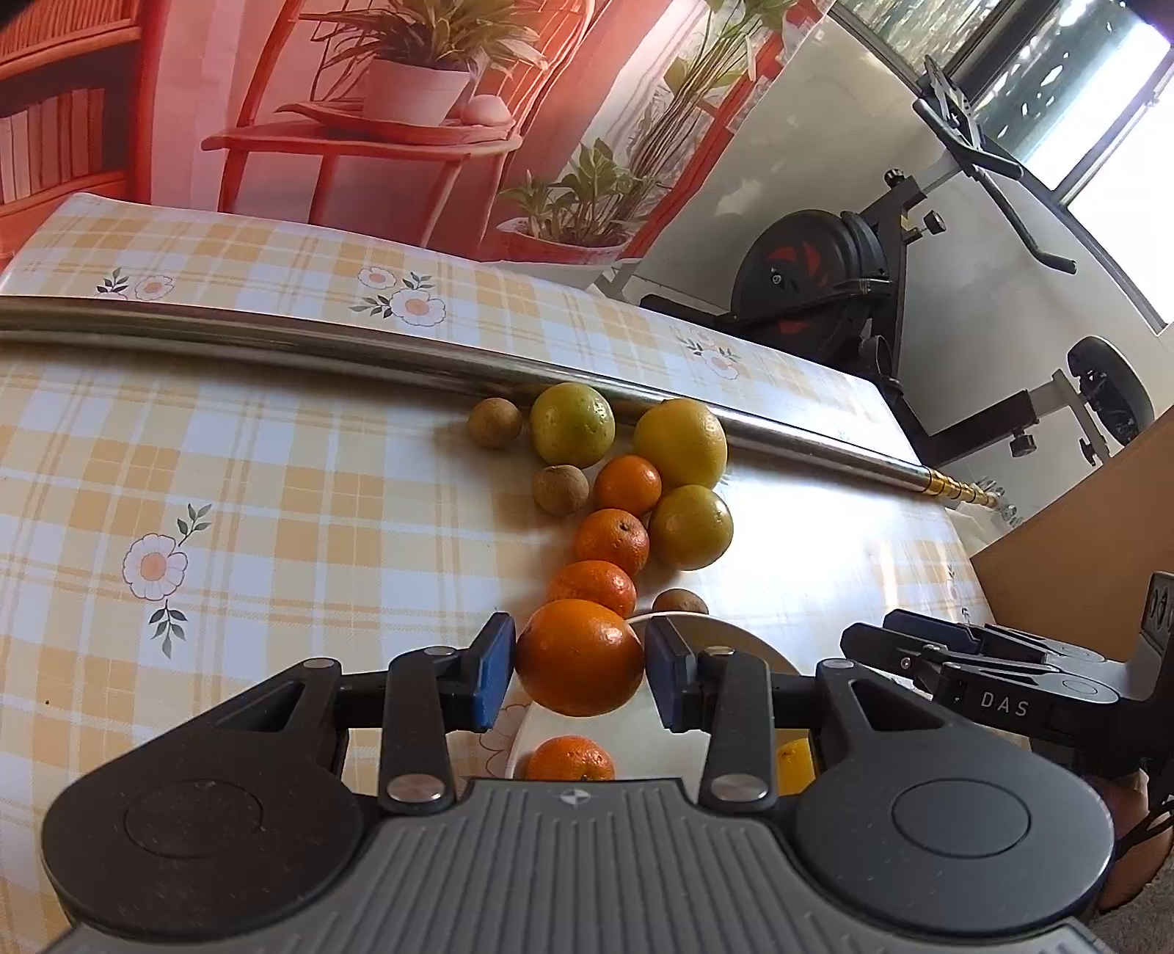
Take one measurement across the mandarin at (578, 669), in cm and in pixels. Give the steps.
Actual size ≈ 3.1 cm
Endpoints: (578, 599), (578, 716)
Size in the image = 716 − 599 = 117 px
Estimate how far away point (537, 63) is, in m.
0.563
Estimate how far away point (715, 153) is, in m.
0.922
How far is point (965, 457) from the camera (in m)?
0.865
